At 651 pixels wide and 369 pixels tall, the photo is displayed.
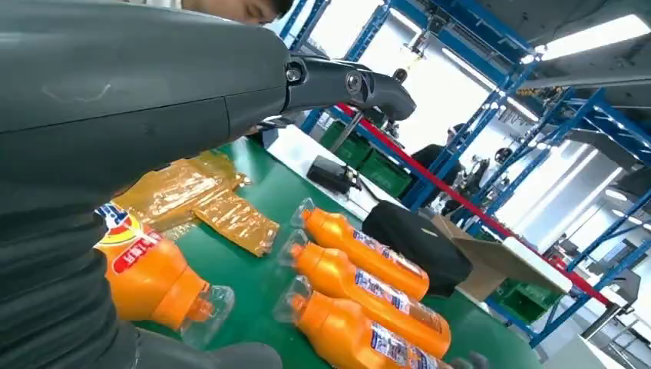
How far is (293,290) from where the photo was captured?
427 millimetres

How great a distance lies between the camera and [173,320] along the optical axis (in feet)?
0.932

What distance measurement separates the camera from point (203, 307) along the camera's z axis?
298 millimetres

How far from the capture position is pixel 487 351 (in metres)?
0.693

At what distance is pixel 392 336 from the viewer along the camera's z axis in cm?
42.4

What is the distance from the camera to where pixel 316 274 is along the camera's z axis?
1.610 feet

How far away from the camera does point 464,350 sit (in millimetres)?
636

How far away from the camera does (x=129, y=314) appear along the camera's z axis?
0.271 metres

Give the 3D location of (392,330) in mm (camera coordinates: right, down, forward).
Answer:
(91, 212, 481)

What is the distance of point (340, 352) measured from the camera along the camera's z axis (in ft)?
1.237
